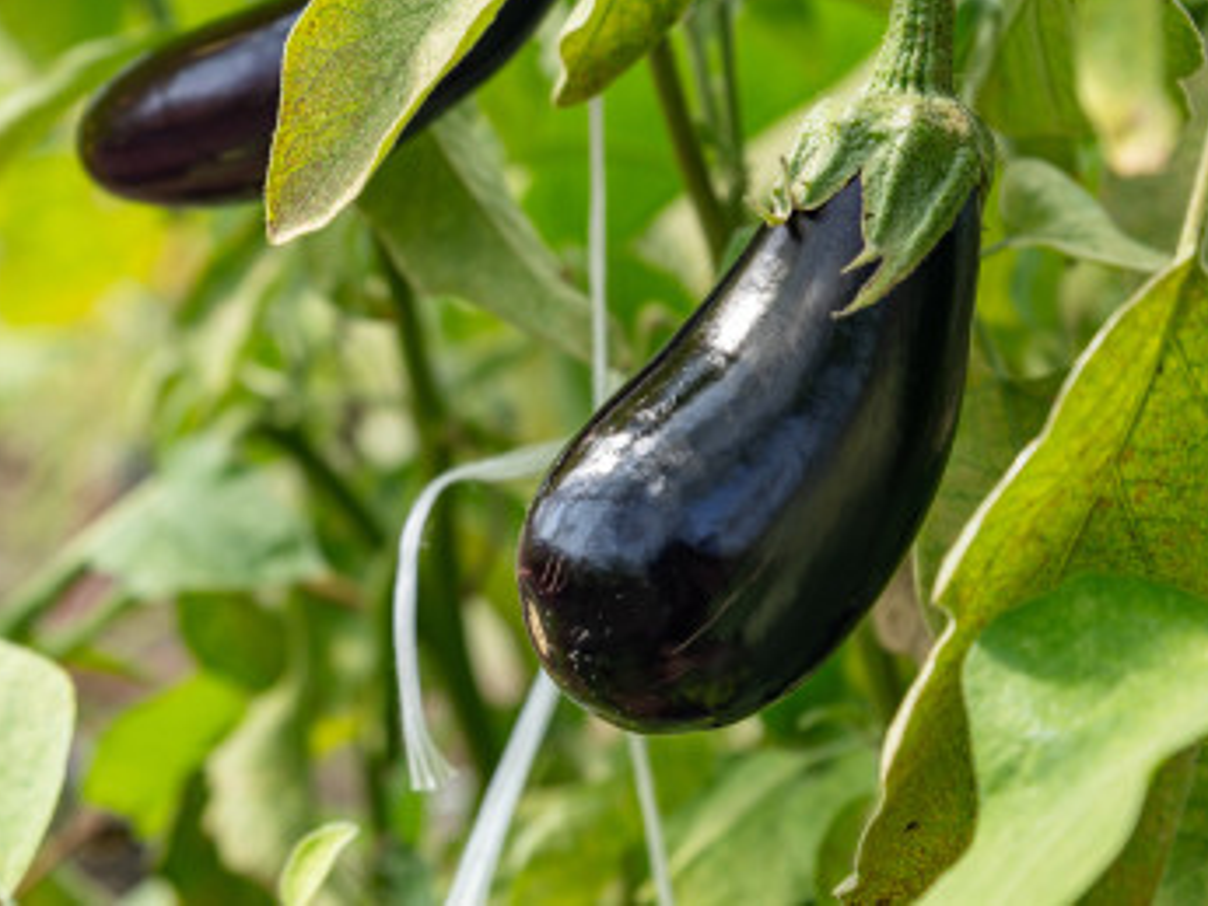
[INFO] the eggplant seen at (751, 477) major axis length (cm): 14.5
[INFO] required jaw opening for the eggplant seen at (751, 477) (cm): 7.4
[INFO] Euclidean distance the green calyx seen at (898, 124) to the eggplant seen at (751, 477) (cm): 9.6
